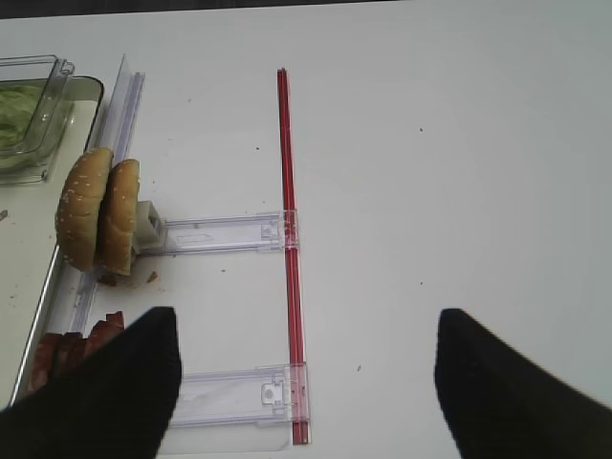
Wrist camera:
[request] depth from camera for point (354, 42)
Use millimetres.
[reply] I'd estimate 498 millimetres.
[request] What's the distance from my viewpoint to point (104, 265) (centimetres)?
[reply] 32.8 centimetres, roughly.
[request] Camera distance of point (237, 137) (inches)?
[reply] I'd estimate 17.2 inches.
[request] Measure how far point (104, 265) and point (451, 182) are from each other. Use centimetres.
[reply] The distance is about 28.0 centimetres.
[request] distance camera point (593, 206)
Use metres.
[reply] It's roughly 0.378 metres from the lens.
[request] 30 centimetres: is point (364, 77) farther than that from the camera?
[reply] yes
